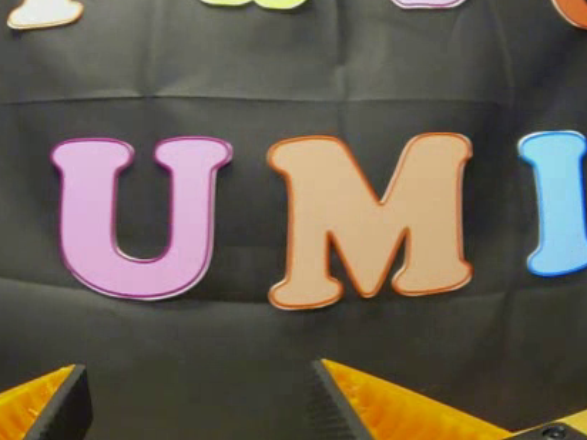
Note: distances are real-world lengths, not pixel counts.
Q1. Say how far point (107,24) is from point (355,22).
A1. approximately 0.459 meters

Q2. Tell me the distance from the viewpoint to point (289,326).
A2. approximately 0.673 meters

Q3. i need the depth for point (148,171)
A3. approximately 0.684 meters

Q4. Depth to point (355,22), please.
A4. approximately 0.728 meters

Q5. Estimate the distance from the camera to point (487,221).
A5. approximately 0.708 meters

Q6. How far from the camera would you say point (107,24) is?
A6. approximately 0.701 meters

